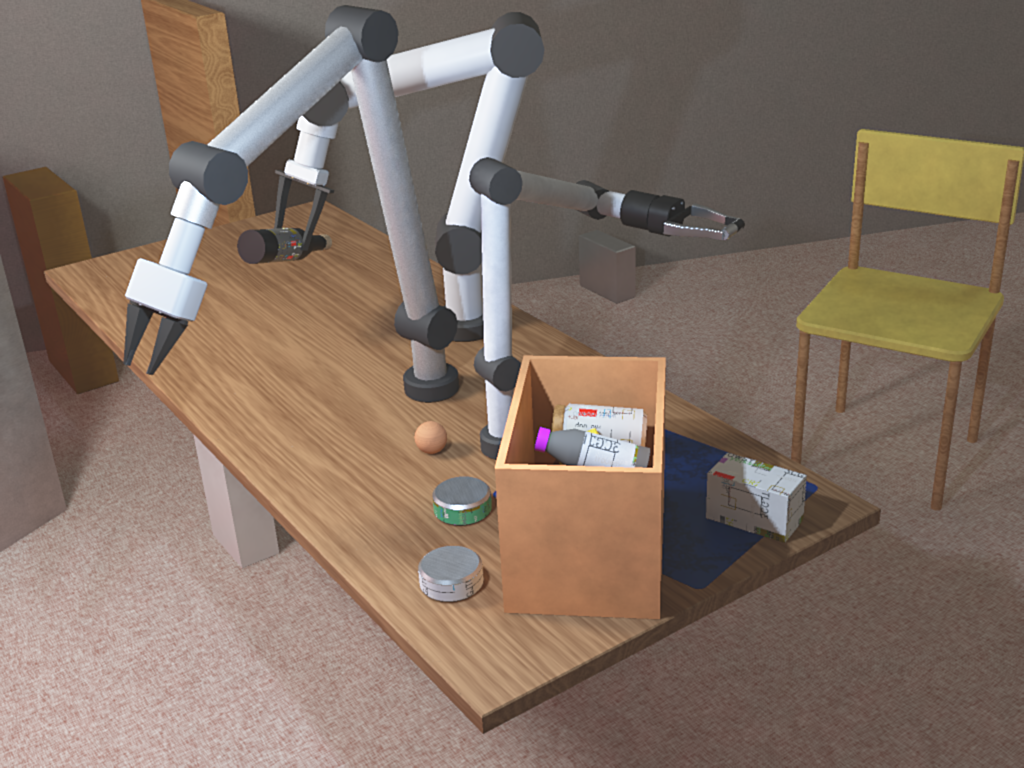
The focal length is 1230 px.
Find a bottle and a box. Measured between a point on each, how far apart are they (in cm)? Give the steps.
Bottle: at (590, 449), depth ≈ 154.3 cm
Box: at (755, 497), depth ≈ 169.5 cm
Gap across the image ≈ 24.7 cm
Depth gap = 169.5 - 154.3 = 15.2 cm
Straight-line distance = √(gap across the image² + depth gap²) = √(24.7² + 15.2²) = 29.0 cm
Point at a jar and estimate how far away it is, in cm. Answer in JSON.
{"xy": [603, 421], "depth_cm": 168.4}
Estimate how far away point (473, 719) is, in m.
1.46
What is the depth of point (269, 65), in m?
4.04
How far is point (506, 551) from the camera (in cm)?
154.9
